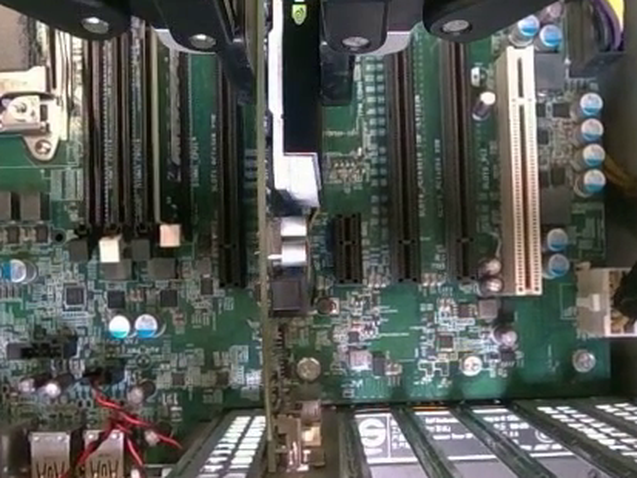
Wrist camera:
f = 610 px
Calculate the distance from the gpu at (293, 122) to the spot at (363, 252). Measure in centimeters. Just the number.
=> 8.3
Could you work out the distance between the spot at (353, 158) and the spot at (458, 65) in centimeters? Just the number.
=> 4.9
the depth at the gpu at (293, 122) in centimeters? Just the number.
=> 14.3
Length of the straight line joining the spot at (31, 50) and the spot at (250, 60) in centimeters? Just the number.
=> 12.7
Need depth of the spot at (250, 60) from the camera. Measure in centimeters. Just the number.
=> 13.5
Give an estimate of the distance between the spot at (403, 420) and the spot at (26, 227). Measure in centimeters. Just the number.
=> 14.7
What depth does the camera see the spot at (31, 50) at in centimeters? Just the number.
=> 22.3
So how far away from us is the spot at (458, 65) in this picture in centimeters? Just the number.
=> 21.8
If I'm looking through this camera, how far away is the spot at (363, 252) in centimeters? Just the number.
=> 21.7
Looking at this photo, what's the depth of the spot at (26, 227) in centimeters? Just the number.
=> 21.9
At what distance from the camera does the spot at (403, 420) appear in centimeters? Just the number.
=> 19.3
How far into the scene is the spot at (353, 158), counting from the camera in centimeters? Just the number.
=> 22.0
